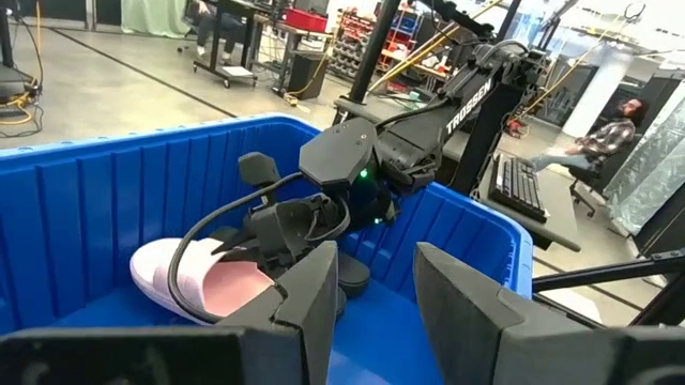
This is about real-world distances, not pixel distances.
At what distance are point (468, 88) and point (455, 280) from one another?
0.407 metres

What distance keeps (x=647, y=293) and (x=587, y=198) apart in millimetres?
1354

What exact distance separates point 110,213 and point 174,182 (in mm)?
83

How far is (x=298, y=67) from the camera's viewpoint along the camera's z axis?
3.872 meters

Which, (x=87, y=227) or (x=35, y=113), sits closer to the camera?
(x=87, y=227)

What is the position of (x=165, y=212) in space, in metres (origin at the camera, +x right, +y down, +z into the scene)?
(-0.233, 0.023, 0.445)

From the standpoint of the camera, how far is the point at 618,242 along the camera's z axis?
2.963 m

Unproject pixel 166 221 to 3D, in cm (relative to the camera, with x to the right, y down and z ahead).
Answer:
(-23.6, 3.6, 45.5)

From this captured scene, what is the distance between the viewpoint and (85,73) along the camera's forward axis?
3.049m

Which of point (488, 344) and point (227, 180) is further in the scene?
point (227, 180)

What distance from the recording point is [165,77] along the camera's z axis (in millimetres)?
3514

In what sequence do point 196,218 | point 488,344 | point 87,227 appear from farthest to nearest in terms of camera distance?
point 196,218 > point 87,227 > point 488,344

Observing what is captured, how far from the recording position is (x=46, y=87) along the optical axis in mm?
2619

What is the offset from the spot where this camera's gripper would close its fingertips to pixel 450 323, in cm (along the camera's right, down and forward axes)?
(1.3, 1.0, -3.1)

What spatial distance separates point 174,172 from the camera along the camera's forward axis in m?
0.432

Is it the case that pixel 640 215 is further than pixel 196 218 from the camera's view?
Yes

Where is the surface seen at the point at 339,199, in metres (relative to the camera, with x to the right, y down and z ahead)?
(-0.006, 0.005, 0.341)

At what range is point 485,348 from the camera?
0.208 ft

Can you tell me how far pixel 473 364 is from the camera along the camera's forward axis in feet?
0.223

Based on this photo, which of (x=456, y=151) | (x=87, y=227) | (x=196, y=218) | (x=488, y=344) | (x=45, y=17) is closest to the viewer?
(x=488, y=344)

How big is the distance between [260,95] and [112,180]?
3.780 metres

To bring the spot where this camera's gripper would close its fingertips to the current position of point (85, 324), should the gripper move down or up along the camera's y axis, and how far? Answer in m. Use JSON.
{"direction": "down", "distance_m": 0.126}

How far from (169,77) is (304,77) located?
4.629 feet

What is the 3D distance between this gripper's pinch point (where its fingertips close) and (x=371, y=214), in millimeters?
267

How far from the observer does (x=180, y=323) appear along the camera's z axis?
0.416m

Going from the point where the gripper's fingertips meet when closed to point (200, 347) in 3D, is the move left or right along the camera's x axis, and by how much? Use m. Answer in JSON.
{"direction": "left", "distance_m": 0.025}

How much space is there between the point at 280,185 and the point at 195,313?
165 millimetres
